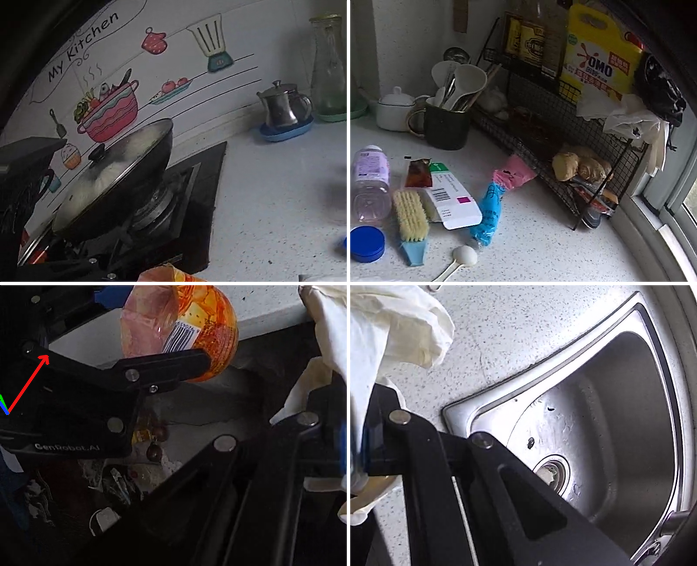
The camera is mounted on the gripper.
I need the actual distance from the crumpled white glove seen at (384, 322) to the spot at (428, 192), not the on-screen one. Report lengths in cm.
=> 27.3 cm
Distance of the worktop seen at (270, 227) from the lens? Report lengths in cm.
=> 35.6 cm
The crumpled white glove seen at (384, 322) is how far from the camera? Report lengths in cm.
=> 10.5 cm
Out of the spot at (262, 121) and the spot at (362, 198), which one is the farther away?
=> the spot at (262, 121)
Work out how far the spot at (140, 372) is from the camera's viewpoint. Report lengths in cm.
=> 9.2 cm
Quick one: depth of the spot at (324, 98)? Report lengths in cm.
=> 47.3 cm
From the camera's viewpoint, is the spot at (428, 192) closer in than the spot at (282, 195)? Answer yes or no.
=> yes
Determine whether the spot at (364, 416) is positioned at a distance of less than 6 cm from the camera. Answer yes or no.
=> no
